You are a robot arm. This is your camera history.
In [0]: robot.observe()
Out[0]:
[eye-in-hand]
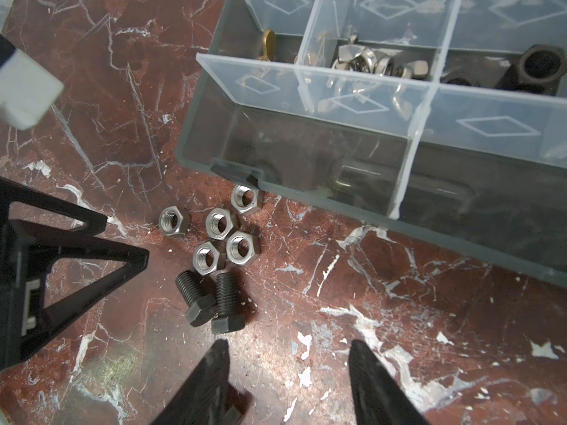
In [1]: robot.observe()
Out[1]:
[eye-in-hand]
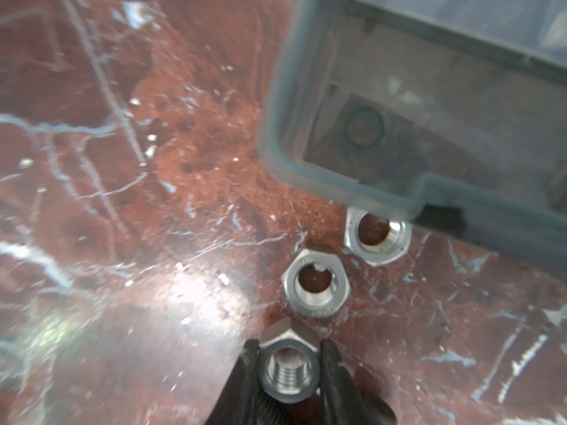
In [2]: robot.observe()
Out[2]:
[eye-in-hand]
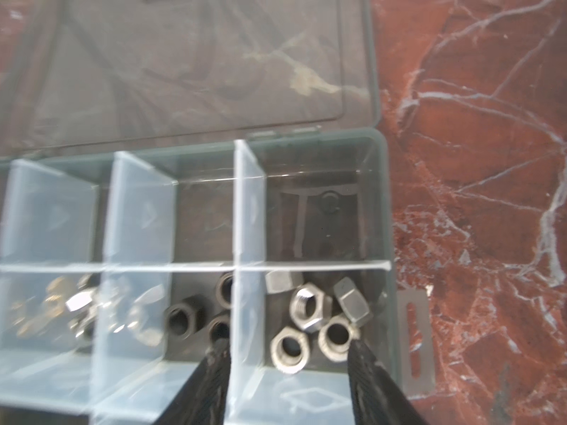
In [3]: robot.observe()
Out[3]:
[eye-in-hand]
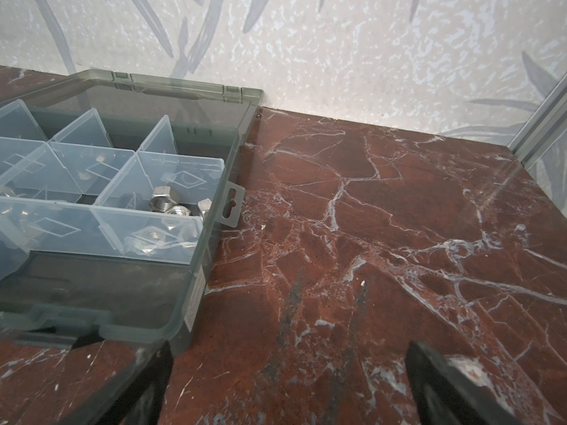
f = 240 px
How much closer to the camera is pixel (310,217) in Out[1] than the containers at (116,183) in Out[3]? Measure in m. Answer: 0.08 m
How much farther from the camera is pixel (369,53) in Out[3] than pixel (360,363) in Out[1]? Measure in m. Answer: 0.26 m
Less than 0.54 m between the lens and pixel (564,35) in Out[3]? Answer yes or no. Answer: Yes
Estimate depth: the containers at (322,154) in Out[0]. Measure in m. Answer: 0.19 m
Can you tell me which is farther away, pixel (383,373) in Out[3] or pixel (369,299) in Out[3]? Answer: Pixel (369,299) in Out[3]
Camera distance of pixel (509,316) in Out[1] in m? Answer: 0.10 m
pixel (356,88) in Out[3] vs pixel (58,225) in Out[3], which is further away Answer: Pixel (356,88) in Out[3]
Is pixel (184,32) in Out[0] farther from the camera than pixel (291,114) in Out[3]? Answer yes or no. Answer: No
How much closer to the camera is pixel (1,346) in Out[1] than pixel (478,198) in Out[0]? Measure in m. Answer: 0.03 m
